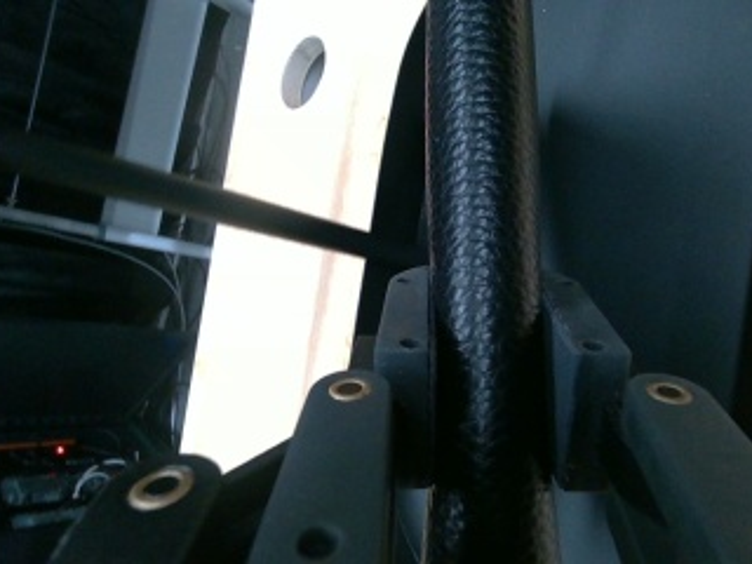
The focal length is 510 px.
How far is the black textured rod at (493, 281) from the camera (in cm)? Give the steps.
True size ≈ 1.9 cm
Edge pixels: (431, 282), (539, 281)
Size in pixels = √((539 - 431)² + (282 - 281)²) = 108 px
Distance from the camera = focal length · true size / size in pixels = 510 · 1.9 / 108 = 9.0 cm
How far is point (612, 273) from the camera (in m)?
0.19
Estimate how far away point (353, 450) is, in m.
0.06
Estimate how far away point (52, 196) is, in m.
1.25
